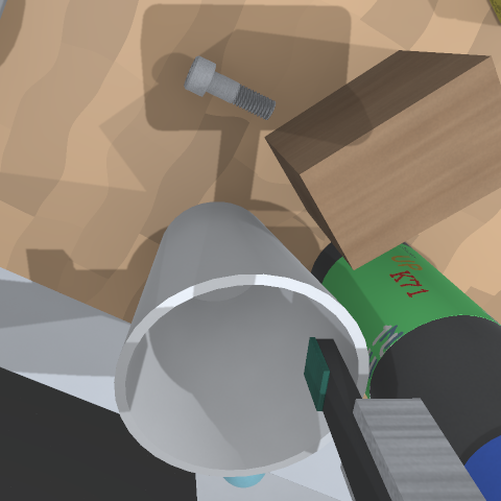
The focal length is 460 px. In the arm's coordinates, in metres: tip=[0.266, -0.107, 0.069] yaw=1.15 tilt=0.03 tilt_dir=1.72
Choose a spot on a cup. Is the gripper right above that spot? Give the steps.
Cup: at (229, 349)
Spot straight below the gripper: (146, 314)
Gap right in the image ≈ 0.032 m
Gap up in the image ≈ -0.030 m
Image right, in the arm's axes = (cos(yaw), sin(yaw)) = (cos(1.15), sin(1.15)) = (0.408, 0.913)
Image up, in the arm's axes = (-sin(yaw), cos(yaw)) = (-0.913, 0.408)
Move = gap right × image right + gap up × image up = 0.032 × (0.408, 0.913) + (-0.030) × (-0.913, 0.408) = (0.040, 0.017) m
Target = tip + move = (0.266, -0.107) + (0.040, 0.017) = (0.306, -0.090) m
Distance to move = √(0.040² + 0.017²) = 0.043 m
Lined up (within 0.02 m)? 0.043 ≥ 0.02, so no
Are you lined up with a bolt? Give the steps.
Bolt: at (225, 89)
Spot straight below the gripper: (146, 314)
Gap right in the image ≈ 0.028 m
Gap up in the image ≈ 0.067 m
Image right, in the arm's axes = (cos(yaw), sin(yaw)) = (cos(1.15), sin(1.15)) = (0.408, 0.913)
Image up, in the arm's axes = (-sin(yaw), cos(yaw)) = (-0.913, 0.408)
Move = gap right × image right + gap up × image up = 0.028 × (0.408, 0.913) + 0.067 × (-0.913, 0.408) = (-0.050, 0.053) m
Target = tip + move = (0.266, -0.107) + (-0.050, 0.053) = (0.216, -0.054) m
Distance to move = √((-0.050)² + 0.053²) = 0.073 m
Lined up (within 0.02 m)? 0.073 ≥ 0.02, so no
